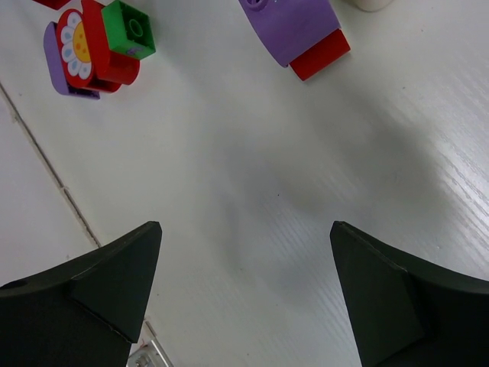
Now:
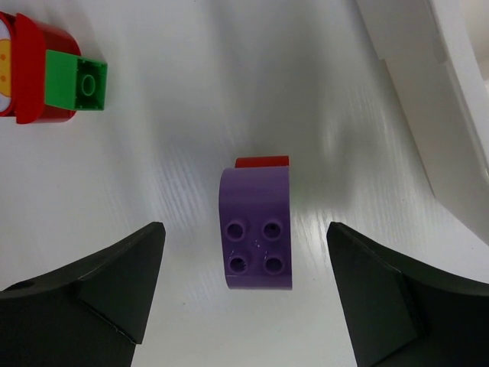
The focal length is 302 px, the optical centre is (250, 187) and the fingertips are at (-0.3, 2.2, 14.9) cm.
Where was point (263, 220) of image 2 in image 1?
out of view
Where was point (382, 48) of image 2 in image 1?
out of view
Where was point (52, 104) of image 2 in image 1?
[114, 48]
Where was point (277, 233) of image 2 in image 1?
out of view
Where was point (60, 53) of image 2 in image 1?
[108, 5]
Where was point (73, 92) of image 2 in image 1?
[124, 31]
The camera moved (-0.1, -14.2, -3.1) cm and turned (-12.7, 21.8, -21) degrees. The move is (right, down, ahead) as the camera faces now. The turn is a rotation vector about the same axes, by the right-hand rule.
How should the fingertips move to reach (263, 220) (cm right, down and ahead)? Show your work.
Match in image 1: out of view, so can't triangulate
Depth by eye ≈ 13.2 cm
Right of the camera = (x - centre x) × depth / focal length = (263 - 250) × 13.2 / 302 = 0.6 cm
Down from the camera = (y - centre y) × depth / focal length = (220 - 187) × 13.2 / 302 = 1.4 cm
Offset = (right, down, depth) - fingertips = (0.6, 1.4, 13.2) - (-0.3, 2.2, 14.9) = (0.9, -0.8, -1.7) cm
Would closing now pinch that exact spot? maybe
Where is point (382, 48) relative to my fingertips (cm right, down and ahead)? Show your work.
Match in image 1: out of view, so can't triangulate
Depth by eye ≈ 16.4 cm
Right of the camera = (x - centre x) × depth / focal length = (382 - 250) × 16.4 / 302 = 7.2 cm
Down from the camera = (y - centre y) × depth / focal length = (48 - 187) × 16.4 / 302 = -7.5 cm
Offset = (right, down, depth) - fingertips = (7.2, -7.5, 16.4) - (-0.3, 2.2, 14.9) = (7.5, -9.7, 1.5) cm
Would closing now pinch that exact spot? no
